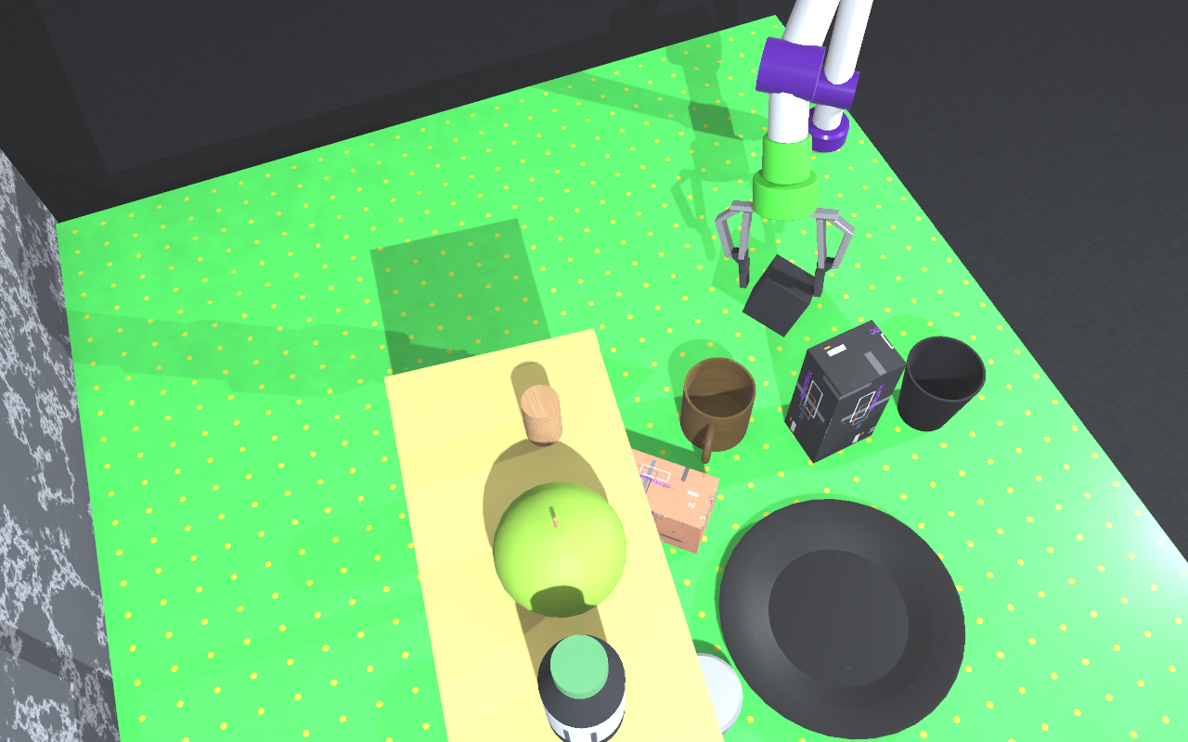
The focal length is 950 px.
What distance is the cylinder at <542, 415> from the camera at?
Roughly 638 mm from the viewpoint.
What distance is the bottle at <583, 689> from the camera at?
Roughly 484 mm from the viewpoint.
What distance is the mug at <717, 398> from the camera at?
Roughly 1207 mm from the viewpoint.
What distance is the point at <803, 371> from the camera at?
Roughly 1078 mm from the viewpoint.
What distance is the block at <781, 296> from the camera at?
Roughly 1082 mm from the viewpoint.
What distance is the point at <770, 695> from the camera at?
Roughly 1005 mm from the viewpoint.
